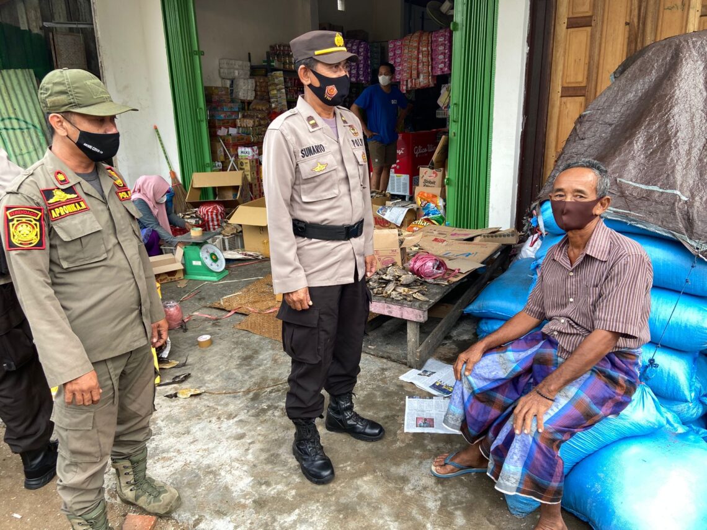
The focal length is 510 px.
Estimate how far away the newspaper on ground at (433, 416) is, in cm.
286.5
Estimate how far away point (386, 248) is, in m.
4.043
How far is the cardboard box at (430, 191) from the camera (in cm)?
592.6
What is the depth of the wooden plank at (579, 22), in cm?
446.9
